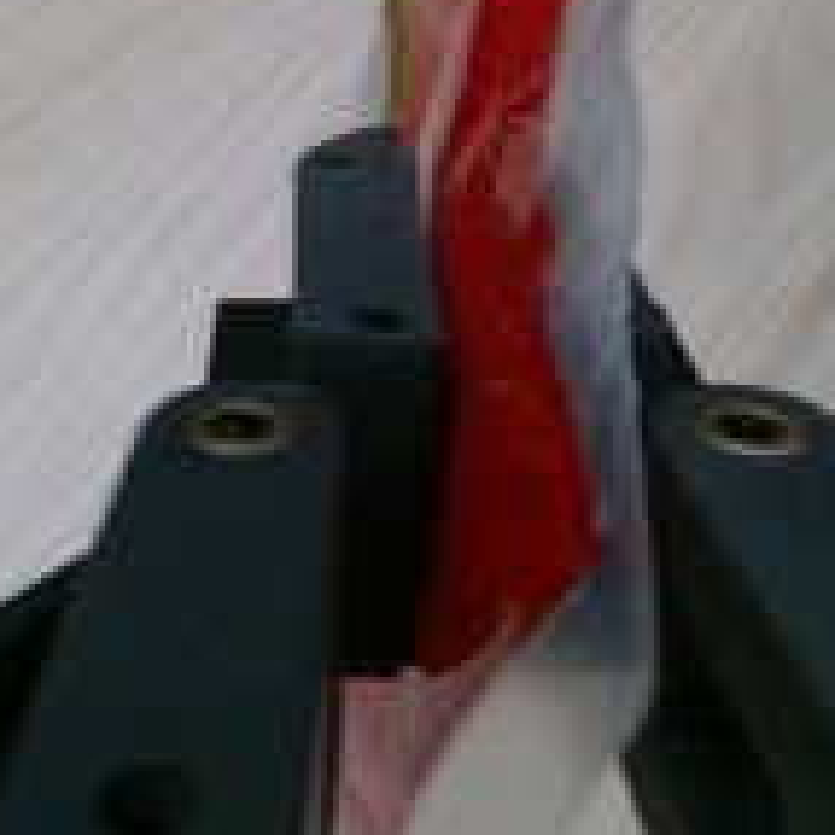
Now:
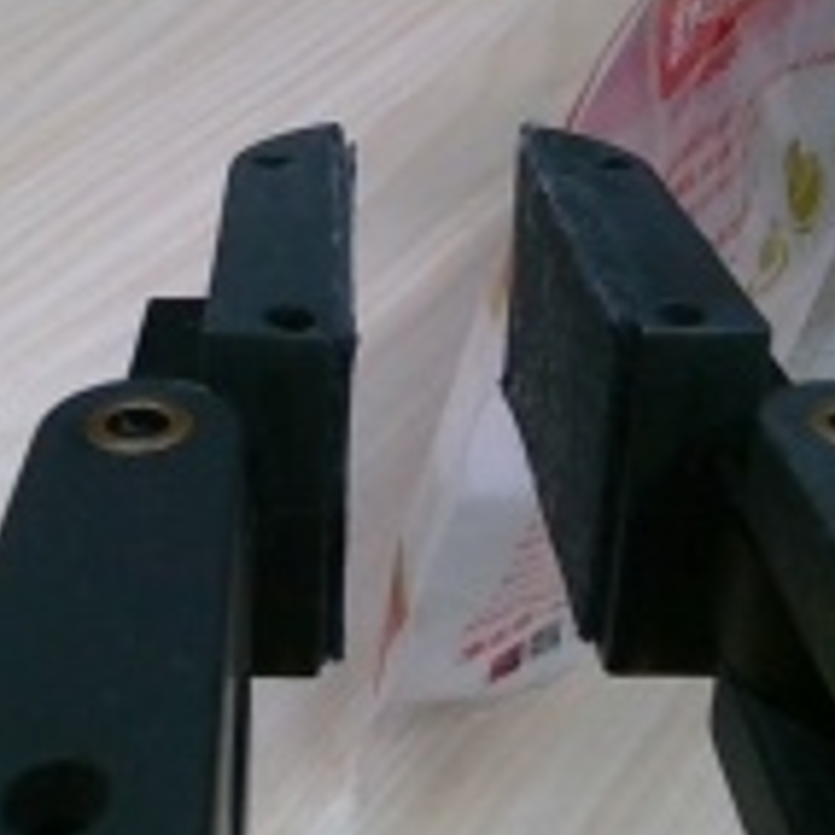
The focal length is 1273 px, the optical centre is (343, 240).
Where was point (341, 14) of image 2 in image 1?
hidden
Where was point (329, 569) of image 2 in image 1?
on the gripper
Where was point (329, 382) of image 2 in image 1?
on the gripper
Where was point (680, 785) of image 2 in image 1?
out of view
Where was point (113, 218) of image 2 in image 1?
hidden
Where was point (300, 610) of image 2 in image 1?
on the gripper
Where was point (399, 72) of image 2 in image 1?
hidden
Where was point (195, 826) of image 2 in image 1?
on the gripper
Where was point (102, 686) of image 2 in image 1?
on the gripper
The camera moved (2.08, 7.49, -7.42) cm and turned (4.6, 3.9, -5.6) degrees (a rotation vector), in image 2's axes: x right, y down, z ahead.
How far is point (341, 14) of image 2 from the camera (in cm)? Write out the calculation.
In image 1: hidden, so can't triangulate
Depth ≈ 42.6 cm
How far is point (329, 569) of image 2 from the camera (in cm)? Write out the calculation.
In image 1: it moves with the camera, so can't triangulate
Depth ≈ 8.6 cm
